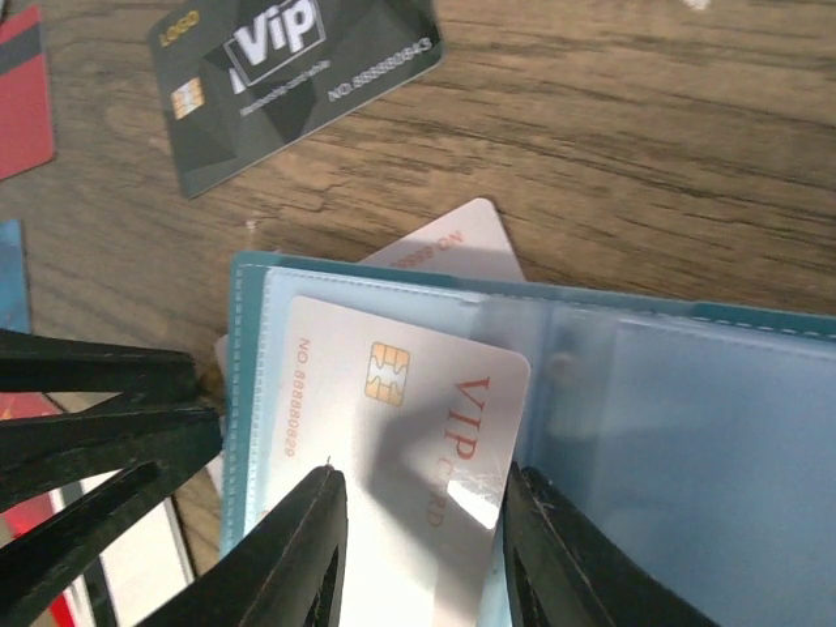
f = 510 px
(1) After a horizontal flip of the picture, would the dark VIP card at pixel <254, 72> sit further to the left or right than the white VIP card at pixel <410, 408>?
Solution: Right
(2) If an object sitting exactly at the photo's centre swapped places with the dark VIP card at pixel <254, 72>, which way would the dark VIP card at pixel <254, 72> move, left or right?
Solution: Right
